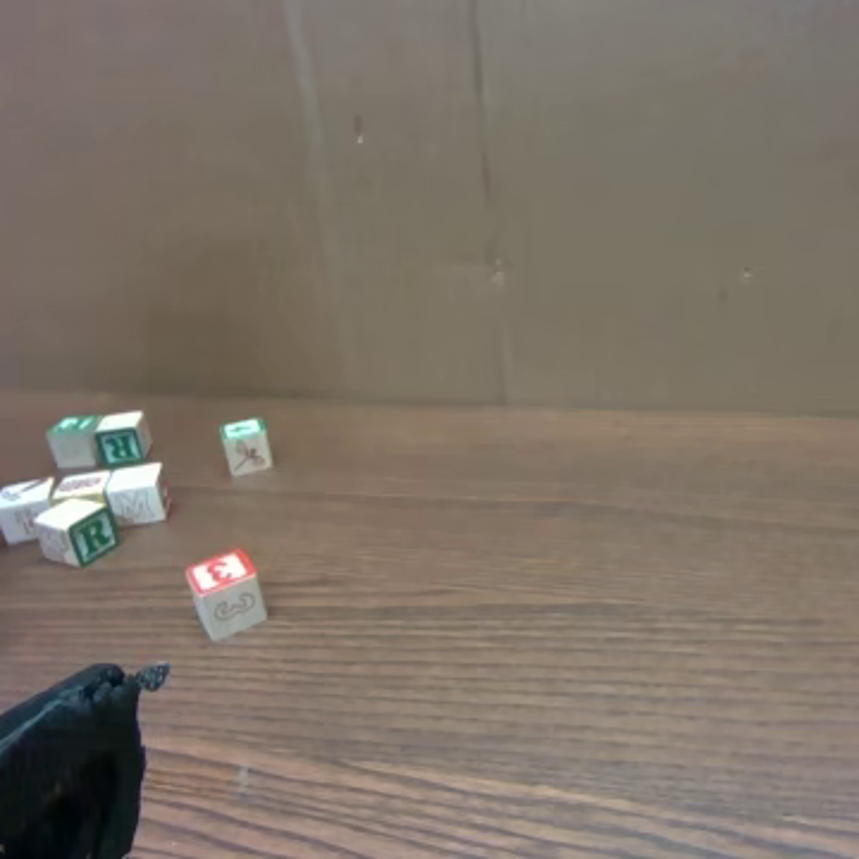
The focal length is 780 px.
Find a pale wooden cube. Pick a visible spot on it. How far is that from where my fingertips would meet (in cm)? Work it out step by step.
Where the fingertips would meet: at (545, 711), depth ≈ 9.5 cm
Pale wooden cube: at (223, 581), depth ≈ 39.5 cm
Ahead = object depth − fingertip depth = 39.5 − 9.5 = 30.0 cm
Right of the fingertips ≈ -16.5 cm
Down from the fingertips ≈ 4.4 cm
Distance = √(ahead² + right² + down²) = √(30.0² + (-16.5)² + 4.4²) = 34.5 cm
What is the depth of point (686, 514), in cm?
48.6
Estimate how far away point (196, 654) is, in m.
0.39
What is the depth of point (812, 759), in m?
0.31
